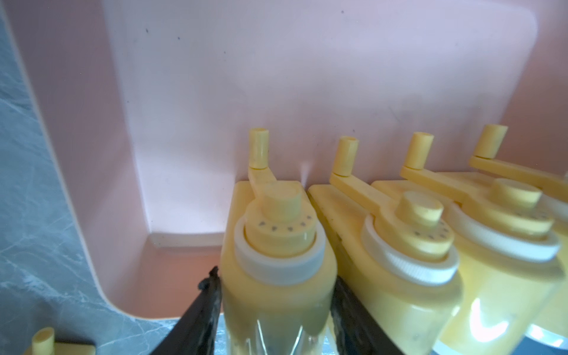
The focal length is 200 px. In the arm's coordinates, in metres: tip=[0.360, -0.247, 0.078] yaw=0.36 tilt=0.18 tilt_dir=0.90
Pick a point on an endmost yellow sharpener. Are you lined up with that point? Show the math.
Endmost yellow sharpener: pixel (391, 238)
Spot straight below the gripper: (278, 287)
Offset right in the picture ≈ 0.041 m
Offset up in the picture ≈ 0.034 m
Picture right, in the arm's axes = (cos(yaw), sin(yaw)) = (cos(0.36), sin(0.36)) = (0.936, 0.352)
Picture up, in the arm's axes = (-sin(yaw), cos(yaw)) = (-0.352, 0.936)
Move = offset right · picture right + offset up · picture up = 0.041 · (0.936, 0.352) + 0.034 · (-0.352, 0.936) = (0.026, 0.046) m
Goal = tip + move = (0.360, -0.247) + (0.026, 0.046) = (0.386, -0.201) m
Length of the move = √(0.026² + 0.046²) = 0.053 m
Lined up (within 0.02 m)? 0.053 ≥ 0.02, so no
